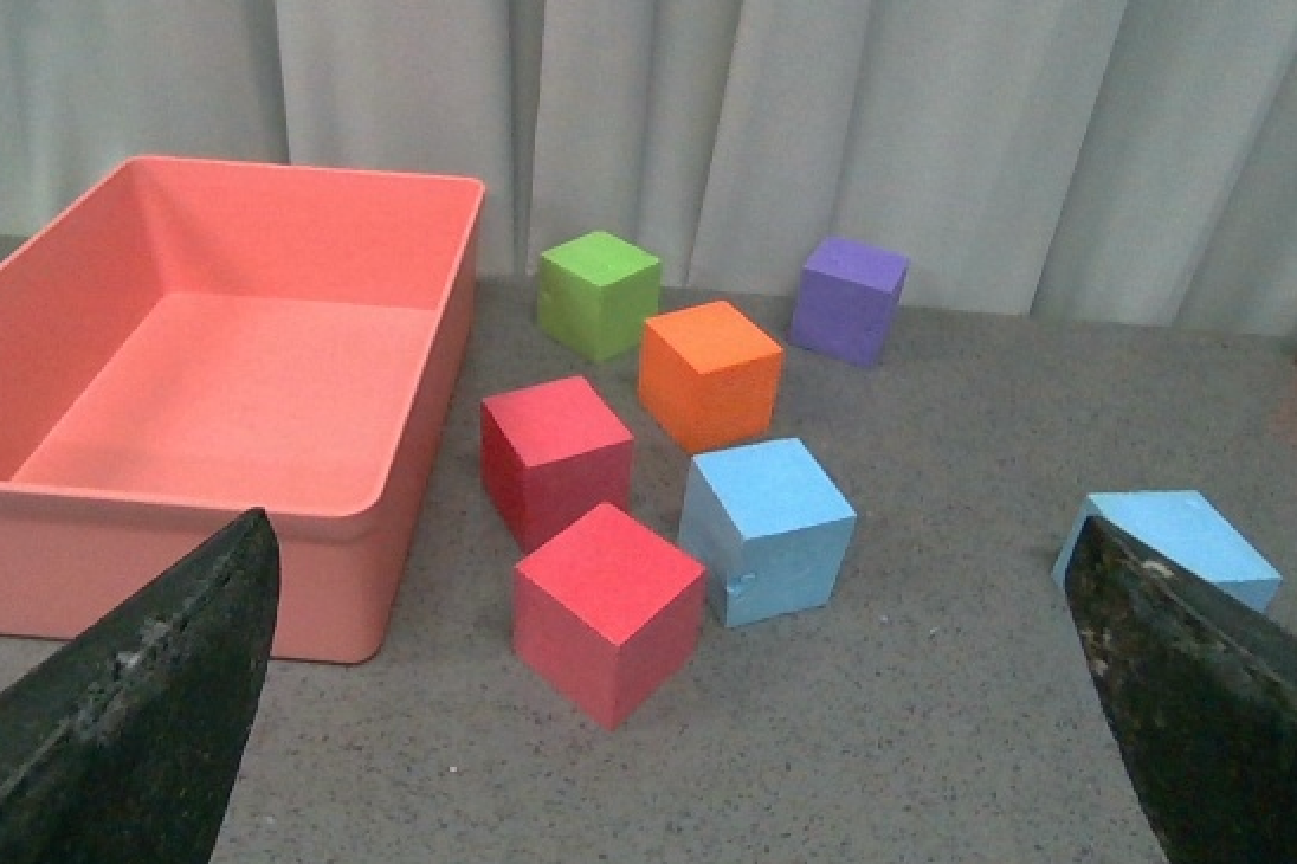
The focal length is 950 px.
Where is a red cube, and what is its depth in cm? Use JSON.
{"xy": [557, 448], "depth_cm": 46.4}
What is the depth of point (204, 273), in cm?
67.5
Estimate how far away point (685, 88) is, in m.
0.667
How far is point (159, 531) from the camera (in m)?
0.366
